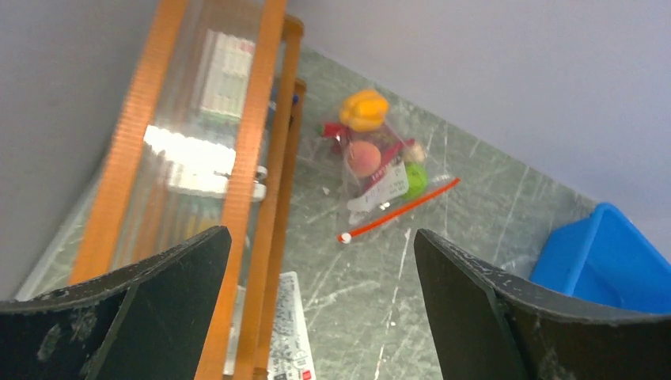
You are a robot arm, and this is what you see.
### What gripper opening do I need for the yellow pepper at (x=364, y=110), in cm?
9 centimetres

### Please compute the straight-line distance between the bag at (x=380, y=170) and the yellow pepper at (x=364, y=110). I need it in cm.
11 centimetres

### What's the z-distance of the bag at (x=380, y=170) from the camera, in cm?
59 centimetres

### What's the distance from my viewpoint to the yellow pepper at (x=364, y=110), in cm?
60 centimetres

